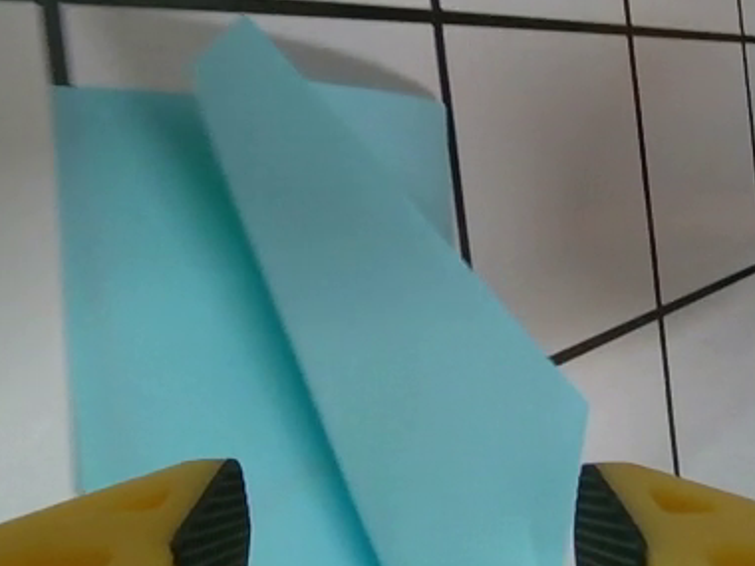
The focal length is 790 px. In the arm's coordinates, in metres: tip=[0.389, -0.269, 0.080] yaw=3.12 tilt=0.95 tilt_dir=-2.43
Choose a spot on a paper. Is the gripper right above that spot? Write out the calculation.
Paper: pixel (277, 314)
Going straight down, the gripper lands at: (135, 429)
Gap right in the image ~ 0.031 m
Gap up in the image ~ 0.021 m
Image right, in the arm's axes = (cos(yaw), sin(yaw)) = (cos(3.12), sin(3.12)) = (-1.000, 0.022)
Image up, in the arm's axes = (-sin(yaw), cos(yaw)) = (-0.022, -1.000)
Move = gap right * image right + gap up * image up = 0.031 * (-1.000, 0.022) + 0.021 * (-0.022, -1.000) = (-0.031, -0.020) m
New position = tip + move = (0.389, -0.269) + (-0.031, -0.020) = (0.358, -0.289) m
Distance to move = sqrt((-0.031)**2 + (-0.020)**2) = 0.037 m
Lined up (within 0.02 m)? 0.037 >= 0.02, so no
